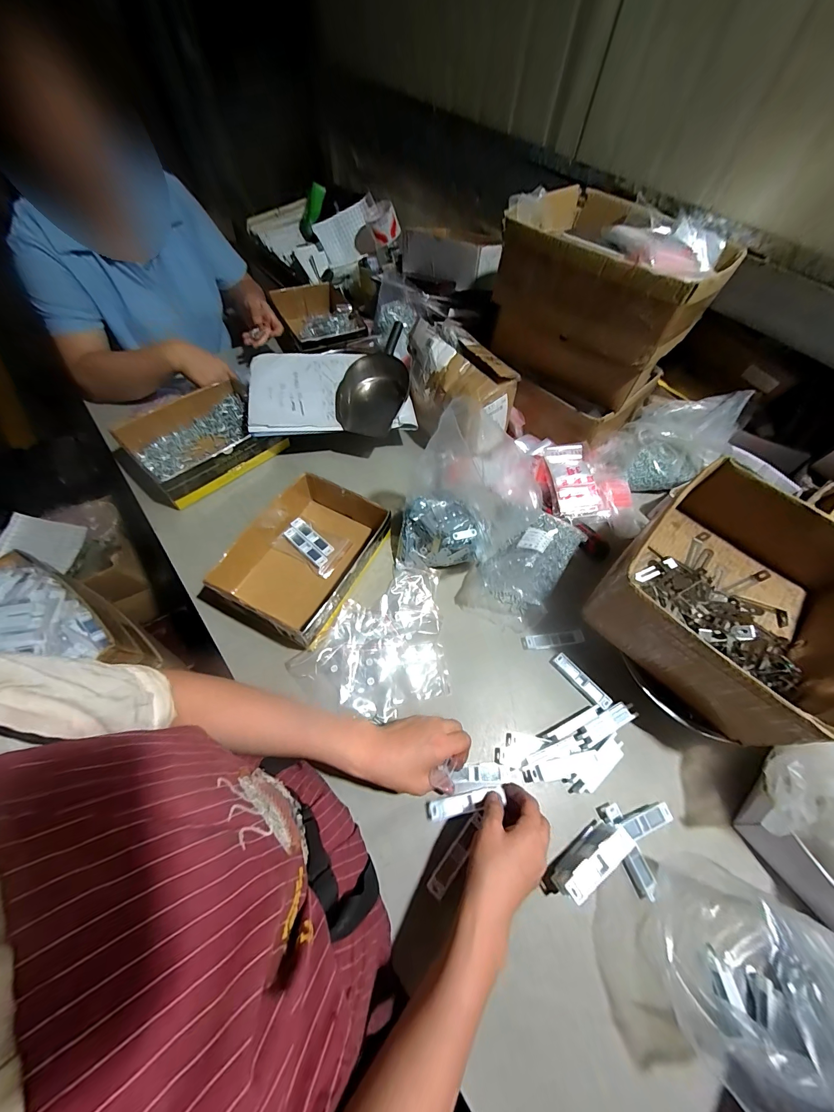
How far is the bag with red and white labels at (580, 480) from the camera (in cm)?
71.3
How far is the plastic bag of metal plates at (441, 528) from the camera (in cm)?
62.1
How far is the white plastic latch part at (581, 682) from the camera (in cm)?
54.7
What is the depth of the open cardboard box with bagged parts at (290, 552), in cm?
58.7
